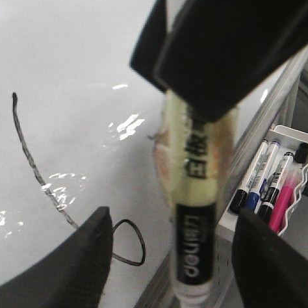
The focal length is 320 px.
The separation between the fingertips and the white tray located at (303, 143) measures 446 mm.
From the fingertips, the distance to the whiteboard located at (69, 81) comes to 127 mm.
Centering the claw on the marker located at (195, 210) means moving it 6 mm to the right and 18 mm up.
